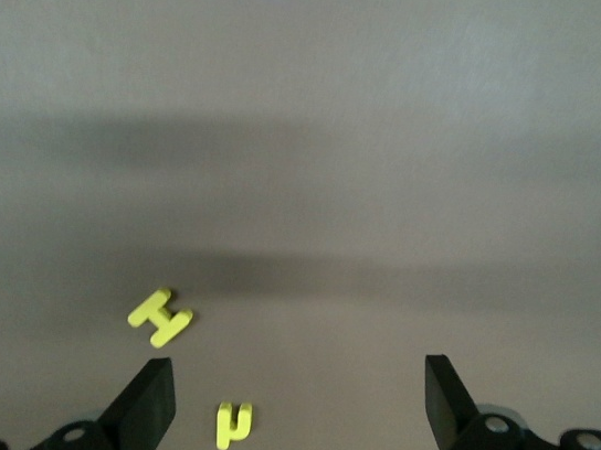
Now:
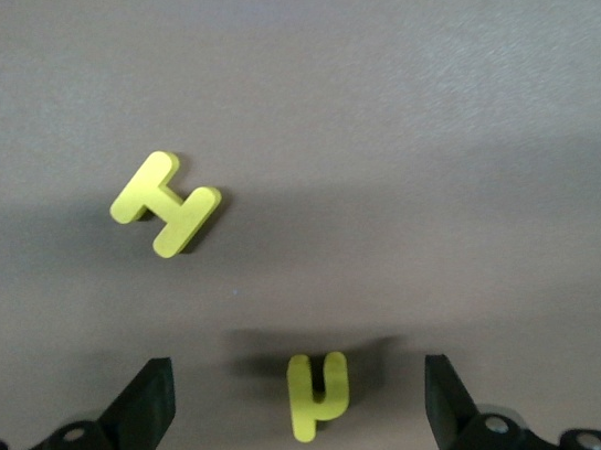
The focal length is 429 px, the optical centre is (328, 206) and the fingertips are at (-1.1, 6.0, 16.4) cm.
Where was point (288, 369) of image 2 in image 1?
[218, 409]
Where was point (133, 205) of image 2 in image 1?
[141, 318]
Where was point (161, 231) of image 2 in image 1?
[156, 332]
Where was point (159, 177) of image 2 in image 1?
[159, 305]
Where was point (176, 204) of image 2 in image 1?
[166, 320]
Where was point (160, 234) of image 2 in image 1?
[155, 334]
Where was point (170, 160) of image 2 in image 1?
[166, 297]
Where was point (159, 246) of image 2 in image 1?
[154, 341]
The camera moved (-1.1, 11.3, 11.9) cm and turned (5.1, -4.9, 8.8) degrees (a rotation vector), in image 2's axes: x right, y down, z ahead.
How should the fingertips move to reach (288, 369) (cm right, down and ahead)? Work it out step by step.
In image 1: (218, 409)
Lens distortion: small
Corrected for the turn = (218, 409) rotated by (-5.1, 4.9, -8.8) degrees = (288, 467)
Shift in y = 467 − 369 = 98 px
Pixels from centre = 467 − 206 = 261 px
Depth = (focal length × move down − pixels from centre × move ahead) / shift = (429 × 11.3 − 261 × 11.9) / 98 = (4847.7 − 3105.9) / 98 = 1741.8 / 98 = 17.8 cm
Right of the camera = (x − centre x) × depth / focal length = (288 − 328) × 17.8 / 429 = -1.7 cm
Down from the camera = (y − centre y) × depth / focal length = (369 − 206) × 17.8 / 429 = 6.8 cm
Offset = (right, down, depth) − fingertips = (-1.7, 6.8, 17.8) − (-1.1, 6.0, 16.4) = (-0.6, 0.8, 1.4) cm
Between the fingers? maybe
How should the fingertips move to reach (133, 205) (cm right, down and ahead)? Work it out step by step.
In image 1: (141, 318)
Lens distortion: small
Corrected for the turn = (141, 318) rotated by (-5.1, 4.9, -8.8) degrees = (200, 380)
Shift in y = 380 − 205 = 175 px
Pixels from centre = 380 − 206 = 174 px
Depth = (focal length × move down − pixels from centre × move ahead) / shift = (429 × 11.3 − 174 × 11.9) / 175 = (4847.7 − 2070.6) / 175 = 2777.1 / 175 = 15.9 cm
Right of the camera = (x − centre x) × depth / focal length = (133 − 328) × 15.9 / 429 = -7.2 cm
Down from the camera = (y − centre y) × depth / focal length = (205 − 206) × 15.9 / 429 = 0.0 cm
Offset = (right, down, depth) − fingertips = (-7.2, 0.0, 15.9) − (-1.1, 6.0, 16.4) = (-6.1, -6.0, -0.5) cm
Between the fingers? no
